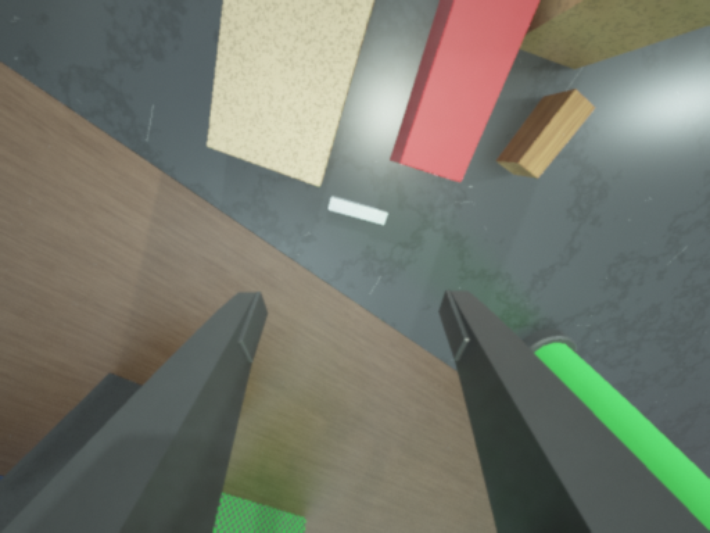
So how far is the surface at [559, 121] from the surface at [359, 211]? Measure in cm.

20.8 centimetres

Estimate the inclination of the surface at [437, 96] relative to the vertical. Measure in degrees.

90 deg

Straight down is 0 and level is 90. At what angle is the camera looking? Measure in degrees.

25 deg

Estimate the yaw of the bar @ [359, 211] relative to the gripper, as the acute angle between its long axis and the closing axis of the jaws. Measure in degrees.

16 deg

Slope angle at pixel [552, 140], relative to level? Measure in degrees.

0 deg

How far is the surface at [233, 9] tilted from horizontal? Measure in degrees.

0 deg

